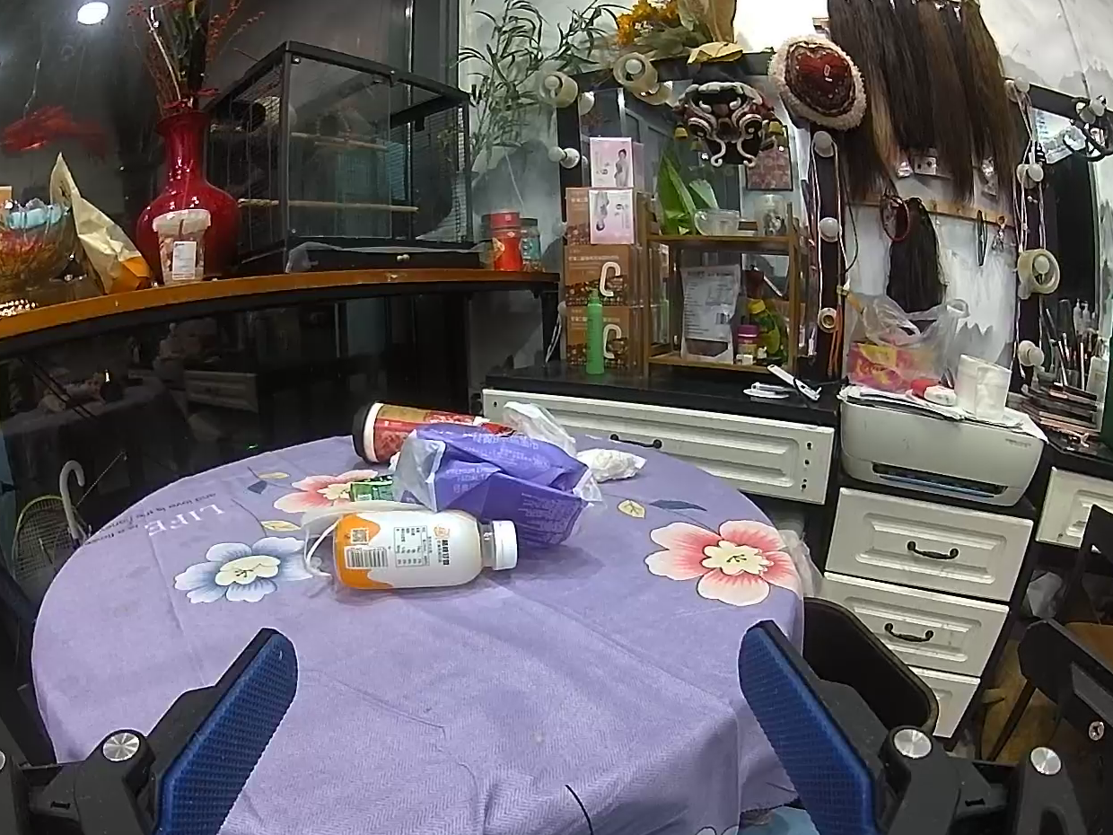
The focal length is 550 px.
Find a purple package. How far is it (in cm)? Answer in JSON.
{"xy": [523, 482], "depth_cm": 42.8}
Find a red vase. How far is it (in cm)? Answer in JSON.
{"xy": [184, 130], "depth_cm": 82.5}
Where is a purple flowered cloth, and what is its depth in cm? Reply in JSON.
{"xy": [443, 746], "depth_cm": 26.6}
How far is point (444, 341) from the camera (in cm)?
179.7
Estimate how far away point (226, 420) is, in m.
2.04
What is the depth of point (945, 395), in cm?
73.7
